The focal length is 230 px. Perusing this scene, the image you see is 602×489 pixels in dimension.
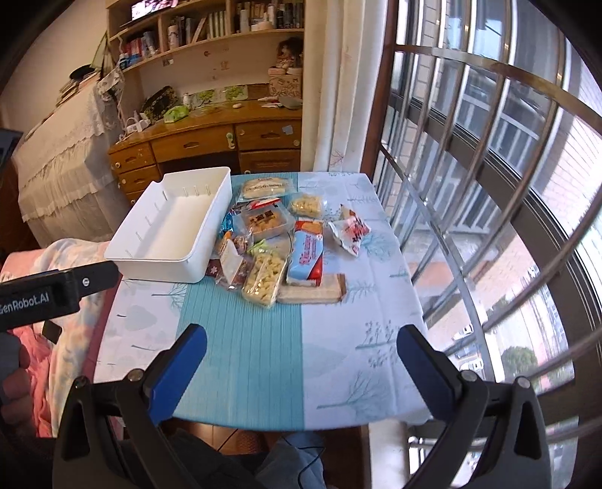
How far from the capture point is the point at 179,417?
0.883 feet

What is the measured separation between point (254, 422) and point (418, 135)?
2.350 ft

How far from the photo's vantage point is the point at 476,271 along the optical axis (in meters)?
0.34

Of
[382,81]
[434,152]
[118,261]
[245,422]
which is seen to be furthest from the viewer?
[382,81]

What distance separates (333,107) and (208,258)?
48.8cm

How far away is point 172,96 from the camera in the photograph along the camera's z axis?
3.552 ft

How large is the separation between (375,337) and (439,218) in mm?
314

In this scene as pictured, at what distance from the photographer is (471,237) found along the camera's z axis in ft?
1.20

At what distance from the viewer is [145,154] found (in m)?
0.96

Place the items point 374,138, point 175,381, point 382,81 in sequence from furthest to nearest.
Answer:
point 374,138 → point 382,81 → point 175,381

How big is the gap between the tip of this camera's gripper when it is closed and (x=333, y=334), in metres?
0.27

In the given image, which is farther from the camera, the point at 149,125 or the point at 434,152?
the point at 149,125

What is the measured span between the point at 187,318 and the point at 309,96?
0.63m

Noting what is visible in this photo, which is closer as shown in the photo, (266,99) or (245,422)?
(245,422)

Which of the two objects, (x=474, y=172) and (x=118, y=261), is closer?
(x=474, y=172)

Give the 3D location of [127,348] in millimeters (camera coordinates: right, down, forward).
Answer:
(-345, 177, 331)

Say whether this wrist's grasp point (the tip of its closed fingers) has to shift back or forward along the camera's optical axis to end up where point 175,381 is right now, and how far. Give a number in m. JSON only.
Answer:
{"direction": "back", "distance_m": 0.051}

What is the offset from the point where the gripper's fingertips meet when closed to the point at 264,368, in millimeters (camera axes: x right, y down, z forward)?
(-61, 138, 207)

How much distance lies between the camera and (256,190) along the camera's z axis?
0.55 metres

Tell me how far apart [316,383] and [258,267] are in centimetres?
22.5

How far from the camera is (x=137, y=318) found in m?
0.38

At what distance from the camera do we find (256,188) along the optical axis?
0.56 meters

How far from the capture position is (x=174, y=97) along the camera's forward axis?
1.11 metres

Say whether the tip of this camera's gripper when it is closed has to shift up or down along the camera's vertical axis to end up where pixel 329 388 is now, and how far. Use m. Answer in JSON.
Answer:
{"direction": "down", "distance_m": 0.165}

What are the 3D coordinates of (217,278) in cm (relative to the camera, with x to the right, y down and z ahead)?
(-16.4, 3.9, 42.5)

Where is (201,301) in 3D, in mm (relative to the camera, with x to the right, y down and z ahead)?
(-192, 82, 408)

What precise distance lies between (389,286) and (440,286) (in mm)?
166
